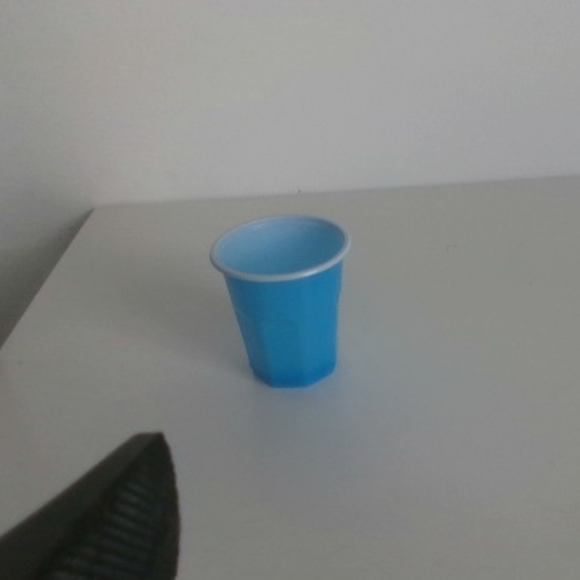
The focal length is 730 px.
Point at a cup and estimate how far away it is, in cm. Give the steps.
Location: (277, 256)
Edges: (280, 216), (280, 385)
Size in pixels = 385 - 216 = 169 px
True size ≈ 9.5 cm
Distance = focal length · true size / size in pixels = 730 · 9.5 / 169 = 41.0 cm
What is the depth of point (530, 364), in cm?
42.3
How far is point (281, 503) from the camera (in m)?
0.34
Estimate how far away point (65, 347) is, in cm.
46.1
